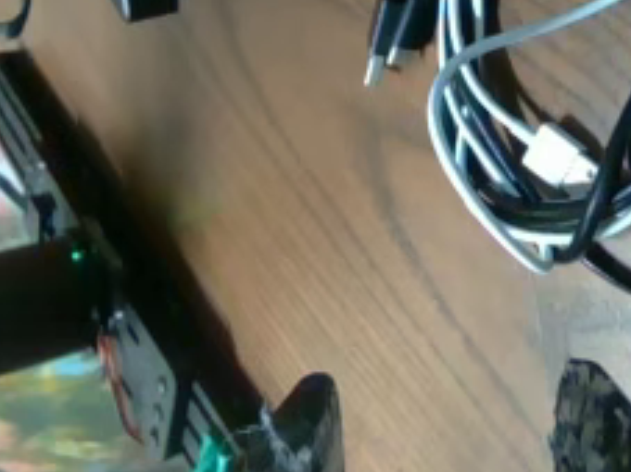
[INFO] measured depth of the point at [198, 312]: 470 mm
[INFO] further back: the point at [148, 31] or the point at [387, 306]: the point at [148, 31]
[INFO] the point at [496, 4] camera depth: 245 mm
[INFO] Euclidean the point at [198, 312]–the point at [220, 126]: 109 mm
